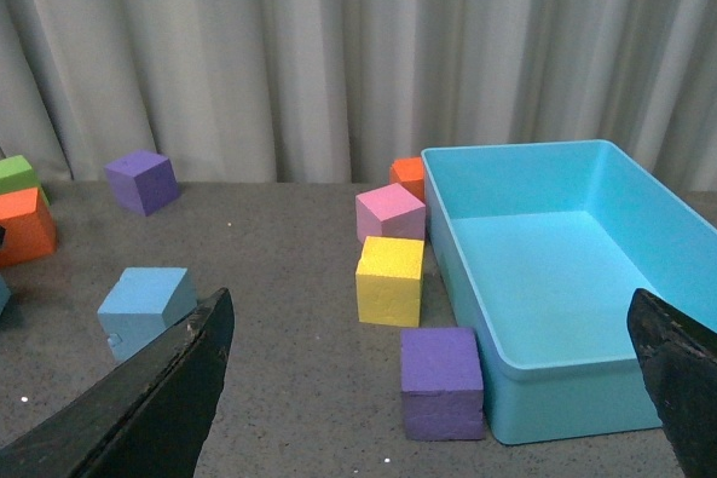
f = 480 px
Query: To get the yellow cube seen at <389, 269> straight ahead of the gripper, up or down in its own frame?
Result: down
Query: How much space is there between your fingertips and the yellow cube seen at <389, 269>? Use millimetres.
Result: 342
